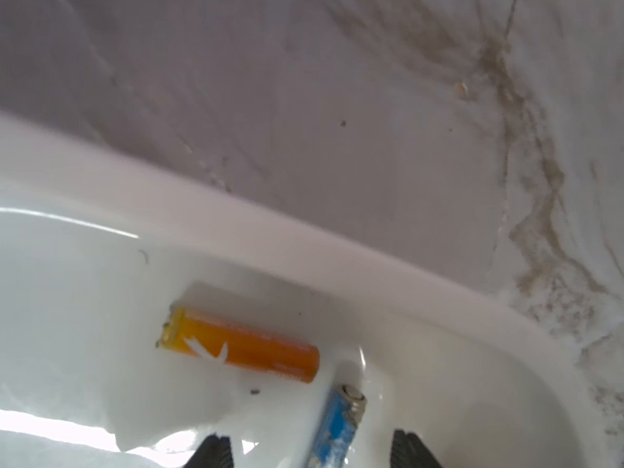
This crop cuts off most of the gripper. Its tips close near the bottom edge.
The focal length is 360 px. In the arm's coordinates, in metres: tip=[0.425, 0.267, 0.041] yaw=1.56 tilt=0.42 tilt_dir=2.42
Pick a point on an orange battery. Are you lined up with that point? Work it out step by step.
Orange battery: pixel (241, 350)
Spot straight below the gripper: (299, 412)
Gap right in the image ≈ -0.018 m
Gap up in the image ≈ 0.024 m
Image right, in the arm's axes = (cos(yaw), sin(yaw)) = (cos(1.56), sin(1.56)) = (0.011, 1.000)
Image up, in the arm's axes = (-sin(yaw), cos(yaw)) = (-1.000, 0.011)
Move = gap right * image right + gap up * image up = -0.018 * (0.011, 1.000) + 0.024 * (-1.000, 0.011) = (-0.024, -0.018) m
New position = tip + move = (0.425, 0.267) + (-0.024, -0.018) = (0.401, 0.249) m
Distance to move = sqrt((-0.024)^2 + (-0.018)^2) = 0.030 m
Lined up (within 0.02 m)? 0.030 >= 0.02, so no
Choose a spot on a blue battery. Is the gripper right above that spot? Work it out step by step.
Blue battery: pixel (329, 456)
Spot straight below the gripper: (299, 412)
Gap right in the image ≈ 0.009 m
Gap up in the image ≈ -0.013 m
Image right, in the arm's axes = (cos(yaw), sin(yaw)) = (cos(1.56), sin(1.56)) = (0.011, 1.000)
Image up, in the arm's axes = (-sin(yaw), cos(yaw)) = (-1.000, 0.011)
Move = gap right * image right + gap up * image up = 0.009 * (0.011, 1.000) + (-0.013) * (-1.000, 0.011) = (0.013, 0.009) m
New position = tip + move = (0.425, 0.267) + (0.013, 0.009) = (0.438, 0.276) m
Distance to move = sqrt(0.013^2 + 0.009^2) = 0.016 m
Lined up (within 0.02 m)? 0.016 < 0.02, so yes
